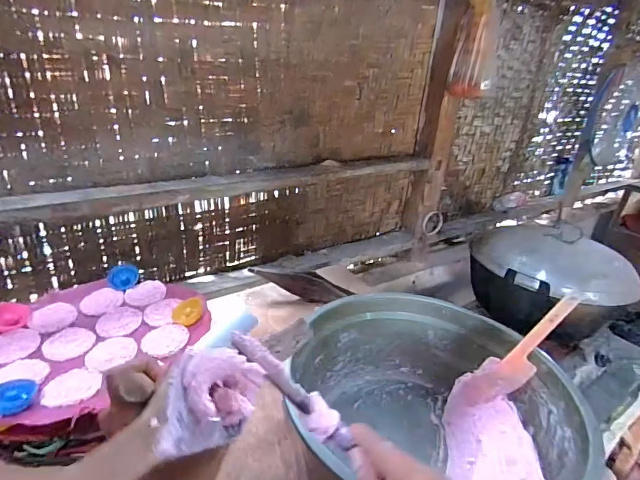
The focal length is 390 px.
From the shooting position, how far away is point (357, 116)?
1160 mm

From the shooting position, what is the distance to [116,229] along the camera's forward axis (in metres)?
0.911

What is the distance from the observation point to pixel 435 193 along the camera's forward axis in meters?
1.324

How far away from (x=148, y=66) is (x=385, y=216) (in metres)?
0.859

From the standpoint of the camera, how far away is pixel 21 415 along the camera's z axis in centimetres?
52.7

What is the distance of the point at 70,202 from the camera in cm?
76.6

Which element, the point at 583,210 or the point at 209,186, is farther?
the point at 583,210

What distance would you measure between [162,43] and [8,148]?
388 mm

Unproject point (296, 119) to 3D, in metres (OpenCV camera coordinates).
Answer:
(-0.065, -0.333, 1.065)

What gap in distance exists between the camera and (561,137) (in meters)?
1.709

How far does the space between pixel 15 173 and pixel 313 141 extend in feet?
2.361

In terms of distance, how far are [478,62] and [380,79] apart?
26.0 centimetres

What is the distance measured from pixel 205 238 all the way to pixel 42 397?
52.7cm

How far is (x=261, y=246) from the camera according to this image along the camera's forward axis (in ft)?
3.688

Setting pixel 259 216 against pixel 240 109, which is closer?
pixel 240 109

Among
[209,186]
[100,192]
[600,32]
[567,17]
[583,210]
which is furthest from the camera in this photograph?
[583,210]

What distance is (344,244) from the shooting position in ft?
4.376

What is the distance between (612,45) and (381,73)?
110.9 cm

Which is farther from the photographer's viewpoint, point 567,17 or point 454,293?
point 454,293

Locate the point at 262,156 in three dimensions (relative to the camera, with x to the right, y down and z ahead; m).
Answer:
(-0.156, -0.225, 1.040)

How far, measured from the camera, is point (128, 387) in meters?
0.273

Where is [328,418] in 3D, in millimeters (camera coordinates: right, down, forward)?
(7, 143, 314)

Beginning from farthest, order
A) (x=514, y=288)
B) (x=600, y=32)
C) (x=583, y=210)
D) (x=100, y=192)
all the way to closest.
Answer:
(x=583, y=210)
(x=600, y=32)
(x=514, y=288)
(x=100, y=192)
